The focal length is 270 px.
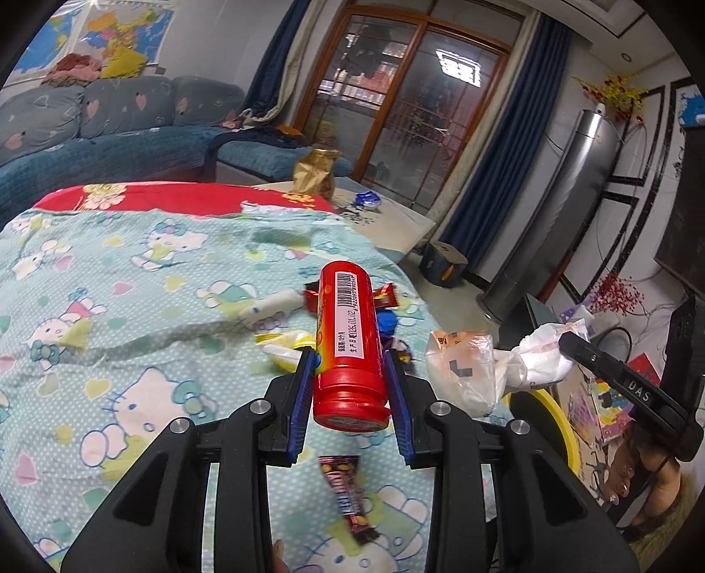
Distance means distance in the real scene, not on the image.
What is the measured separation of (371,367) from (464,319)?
5.768ft

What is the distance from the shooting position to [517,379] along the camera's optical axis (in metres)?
0.169

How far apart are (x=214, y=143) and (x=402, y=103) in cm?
171.1

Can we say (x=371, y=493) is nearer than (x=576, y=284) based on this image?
Yes

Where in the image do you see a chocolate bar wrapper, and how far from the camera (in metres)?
(346, 489), 0.165 metres

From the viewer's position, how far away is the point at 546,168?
158.4 cm

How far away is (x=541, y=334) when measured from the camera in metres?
0.197

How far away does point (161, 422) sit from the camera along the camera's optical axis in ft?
0.514

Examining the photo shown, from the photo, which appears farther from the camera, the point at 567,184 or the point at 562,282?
the point at 562,282

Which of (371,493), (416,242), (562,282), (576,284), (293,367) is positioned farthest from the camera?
(562,282)

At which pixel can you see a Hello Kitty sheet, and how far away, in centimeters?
(132, 308), 21.6 centimeters

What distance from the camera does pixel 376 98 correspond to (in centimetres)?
211.9

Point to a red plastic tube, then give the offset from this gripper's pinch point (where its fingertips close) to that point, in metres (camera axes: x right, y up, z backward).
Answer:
[348, 335], offset (-0.001, 0.015, 0.012)

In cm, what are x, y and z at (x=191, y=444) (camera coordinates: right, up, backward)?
(-4.6, -4.5, -5.9)

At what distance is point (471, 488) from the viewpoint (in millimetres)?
45

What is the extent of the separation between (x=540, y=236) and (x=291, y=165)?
1.743 metres

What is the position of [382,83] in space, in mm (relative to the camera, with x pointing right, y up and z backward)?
(303, 1970, -2028)

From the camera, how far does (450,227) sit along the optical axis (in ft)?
6.656

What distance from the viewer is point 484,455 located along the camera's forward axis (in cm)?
6.3

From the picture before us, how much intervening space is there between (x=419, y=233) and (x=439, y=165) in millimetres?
1272
